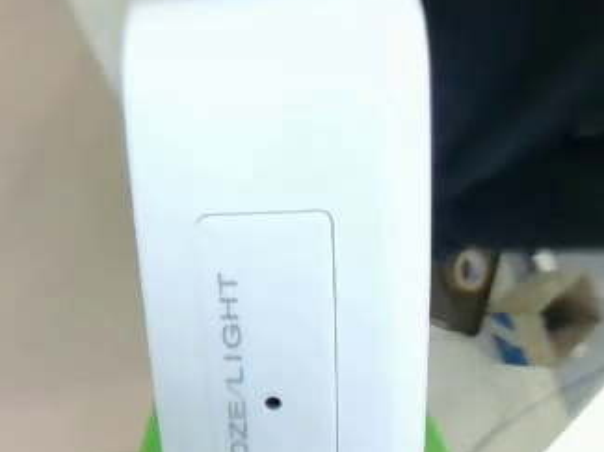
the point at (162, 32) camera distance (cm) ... 9
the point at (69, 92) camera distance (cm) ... 57
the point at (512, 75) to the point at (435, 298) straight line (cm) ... 147
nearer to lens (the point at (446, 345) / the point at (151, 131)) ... point at (151, 131)
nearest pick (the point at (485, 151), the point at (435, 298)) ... point at (485, 151)
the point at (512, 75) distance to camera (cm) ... 41
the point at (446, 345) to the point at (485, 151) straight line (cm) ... 147
